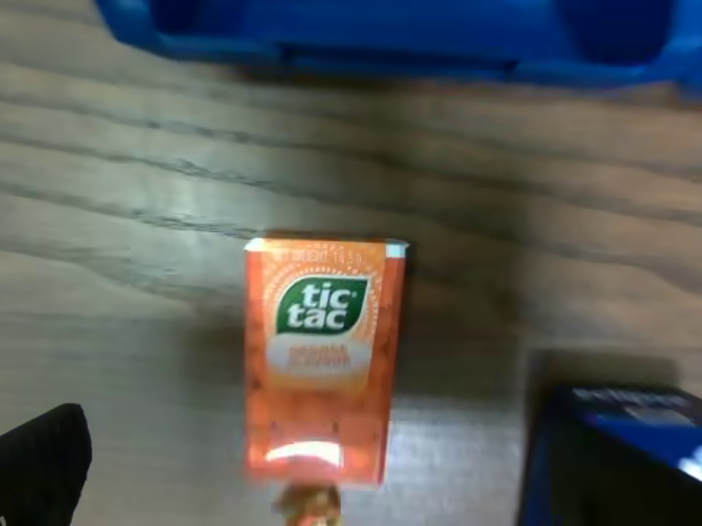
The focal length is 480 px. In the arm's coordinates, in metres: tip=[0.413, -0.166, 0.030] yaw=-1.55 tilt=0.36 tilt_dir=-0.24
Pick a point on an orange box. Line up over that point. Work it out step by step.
Orange box: pixel (325, 282)
Spot straight below the gripper: (305, 395)
Gap right in the picture ≈ 0.005 m
Gap up in the picture ≈ 0.029 m
Picture right, in the arm's axes = (cos(yaw), sin(yaw)) = (cos(-1.55), sin(-1.55)) = (0.021, -1.000)
Picture up, in the arm's axes = (-sin(yaw), cos(yaw)) = (1.000, 0.021)
Move = gap right · picture right + gap up · picture up = 0.005 · (0.021, -1.000) + 0.029 · (1.000, 0.021) = (0.029, -0.004) m
Target = tip + move = (0.413, -0.166) + (0.029, -0.004) = (0.442, -0.170) m
Length of the move = √(0.029² + (-0.004)²) = 0.029 m
Lined up before the move (within 0.02 m)? 0.029 ≥ 0.02, so no
